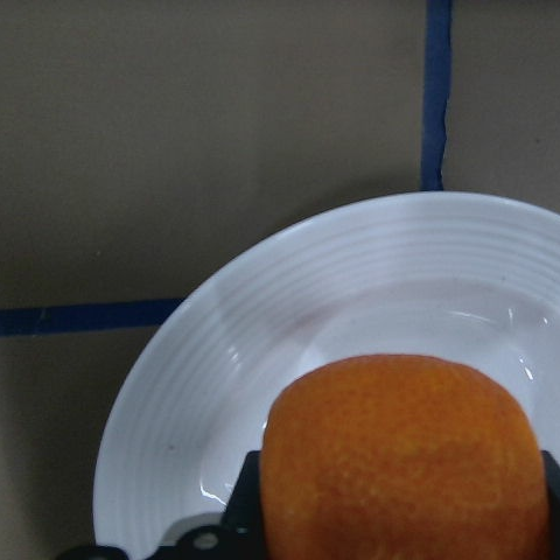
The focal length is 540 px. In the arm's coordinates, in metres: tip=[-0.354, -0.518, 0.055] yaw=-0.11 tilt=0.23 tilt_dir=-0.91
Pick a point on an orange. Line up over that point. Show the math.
Orange: at (400, 457)
Where the gripper would land: (361, 389)
Gap right in the picture: about -0.006 m, after correcting for the viewing angle (in raw pixels, the point is right of the landing spot)
Gap up in the picture: about 0.027 m, after correcting for the viewing angle (in raw pixels, the point is below the landing spot)
Picture right, in the arm's axes = (cos(yaw), sin(yaw)) = (cos(-0.11), sin(-0.11)) = (0.994, -0.110)
Picture up, in the arm's axes = (-sin(yaw), cos(yaw)) = (0.110, 0.994)
Move = gap right * picture right + gap up * picture up = -0.006 * (0.994, -0.110) + 0.027 * (0.110, 0.994) = (-0.003, 0.027) m
Target = tip + move = (-0.354, -0.518) + (-0.003, 0.027) = (-0.357, -0.491) m
Distance to move = sqrt((-0.003)^2 + 0.027^2) = 0.027 m
Lined up already (within 0.02 m)? 0.027 >= 0.02, so no
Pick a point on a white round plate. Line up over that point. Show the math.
White round plate: at (496, 285)
Where the gripper would land: (361, 389)
Gap right in the picture: about 0.045 m
Gap up in the picture: about 0.046 m
Picture right, in the arm's axes = (cos(yaw), sin(yaw)) = (cos(-0.11), sin(-0.11)) = (0.994, -0.110)
Picture up, in the arm's axes = (-sin(yaw), cos(yaw)) = (0.110, 0.994)
Move = gap right * picture right + gap up * picture up = 0.045 * (0.994, -0.110) + 0.046 * (0.110, 0.994) = (0.050, 0.041) m
Target = tip + move = (-0.354, -0.518) + (0.050, 0.041) = (-0.304, -0.477) m
Distance to move = sqrt(0.050^2 + 0.041^2) = 0.065 m
Lined up already (within 0.02 m)? 0.065 >= 0.02, so no
